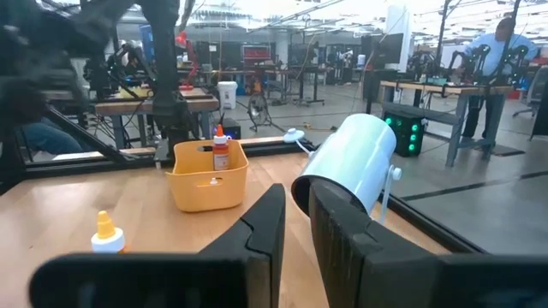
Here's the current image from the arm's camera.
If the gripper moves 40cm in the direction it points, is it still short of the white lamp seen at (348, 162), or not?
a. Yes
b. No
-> b.
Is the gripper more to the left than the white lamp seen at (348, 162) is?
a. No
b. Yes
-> b.
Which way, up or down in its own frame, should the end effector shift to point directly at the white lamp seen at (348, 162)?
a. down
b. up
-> a.
